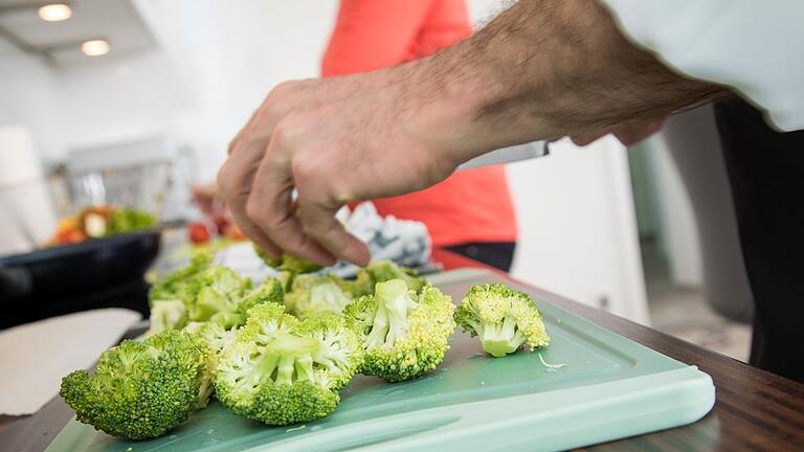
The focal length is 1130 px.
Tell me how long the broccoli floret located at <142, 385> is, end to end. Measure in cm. 6.0 centimeters, roughly.
